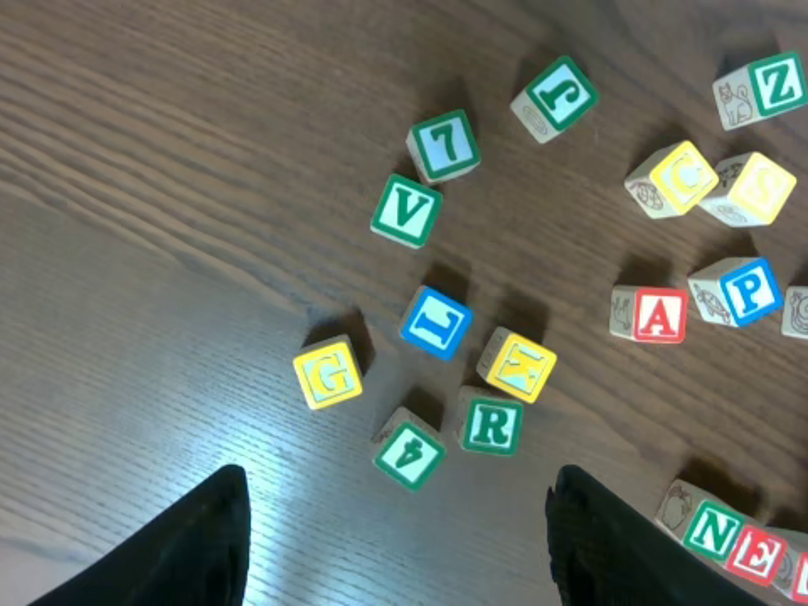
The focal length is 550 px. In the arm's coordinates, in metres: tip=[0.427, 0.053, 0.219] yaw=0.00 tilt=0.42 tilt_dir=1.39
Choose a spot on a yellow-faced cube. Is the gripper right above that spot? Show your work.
Yellow-faced cube: pixel (325, 362)
Where the gripper would land: (361, 342)
Error right in the image ~ -0.019 m
Error up in the image ~ -0.007 m
Image right, in the arm's axes = (cos(yaw), sin(yaw)) = (cos(0.00), sin(0.00)) = (1.000, 0.000)
Image up, in the arm's axes = (-sin(yaw), cos(yaw)) = (0.000, 1.000)
Move = error right * image right + error up * image up = -0.019 * (1.000, 0.000) + (-0.007) * (0.000, 1.000) = (-0.019, -0.007) m
Goal = tip + move = (0.427, 0.053) + (-0.019, -0.007) = (0.408, 0.046) m
Length of the move = sqrt((-0.019)**2 + (-0.007)**2) = 0.02025 m
Lined up (within 0.02 m)? 0.02025 >= 0.02, so no
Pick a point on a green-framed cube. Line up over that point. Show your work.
Green-framed cube: pixel (411, 202)
Where the gripper would land: (361, 342)
Error right in the image ~ 0.025 m
Error up in the image ~ 0.077 m
Image right, in the arm's axes = (cos(yaw), sin(yaw)) = (cos(0.00), sin(0.00)) = (1.000, 0.000)
Image up, in the arm's axes = (-sin(yaw), cos(yaw)) = (0.000, 1.000)
Move = error right * image right + error up * image up = 0.025 * (1.000, 0.000) + 0.077 * (0.000, 1.000) = (0.025, 0.077) m
Goal = tip + move = (0.427, 0.053) + (0.025, 0.077) = (0.452, 0.130) m
Length of the move = sqrt(0.025**2 + 0.077**2) = 0.081 m
Lined up before moving (within 0.02 m)? 0.081 >= 0.02, so no
